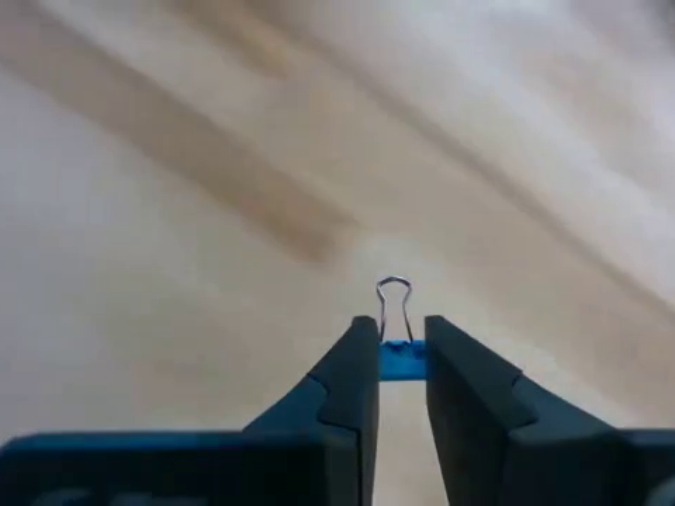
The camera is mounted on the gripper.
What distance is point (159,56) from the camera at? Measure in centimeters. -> Its depth is about 16.0 centimeters.
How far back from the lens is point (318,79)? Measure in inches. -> Looks like 6.8 inches.
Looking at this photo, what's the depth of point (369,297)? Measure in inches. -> Around 6.8 inches.
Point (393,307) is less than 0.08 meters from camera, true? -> No
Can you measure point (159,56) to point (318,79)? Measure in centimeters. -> approx 5.6 centimeters
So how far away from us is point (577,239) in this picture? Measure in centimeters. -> Point (577,239) sits about 19.6 centimeters away.
